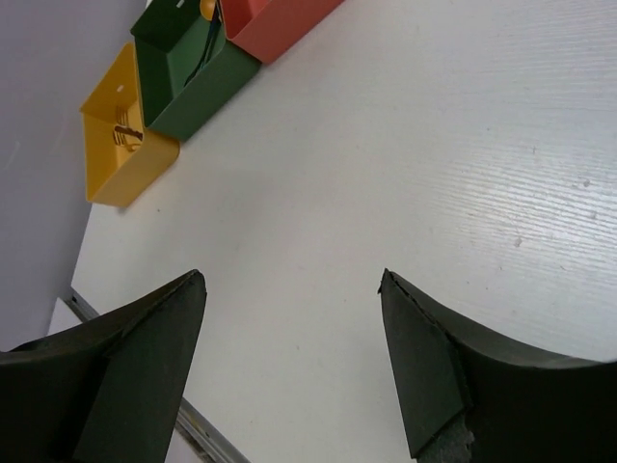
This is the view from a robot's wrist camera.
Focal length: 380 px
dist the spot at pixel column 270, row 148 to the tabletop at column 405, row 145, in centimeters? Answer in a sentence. The distance separating the spot at pixel column 270, row 148 and the tabletop at column 405, row 145 is roughly 17.2 cm.
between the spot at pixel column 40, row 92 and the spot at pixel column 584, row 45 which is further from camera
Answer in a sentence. Of the spot at pixel column 40, row 92 and the spot at pixel column 584, row 45, the one sitting further away is the spot at pixel column 40, row 92.
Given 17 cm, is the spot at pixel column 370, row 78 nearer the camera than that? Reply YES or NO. NO
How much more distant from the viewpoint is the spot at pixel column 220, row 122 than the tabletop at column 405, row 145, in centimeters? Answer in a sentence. Along the depth axis, the spot at pixel column 220, row 122 lies beyond the tabletop at column 405, row 145 by 17.9 cm.
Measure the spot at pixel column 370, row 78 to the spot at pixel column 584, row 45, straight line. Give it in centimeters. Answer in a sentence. As the crow flies, the spot at pixel column 370, row 78 to the spot at pixel column 584, row 45 is 17.3 cm.
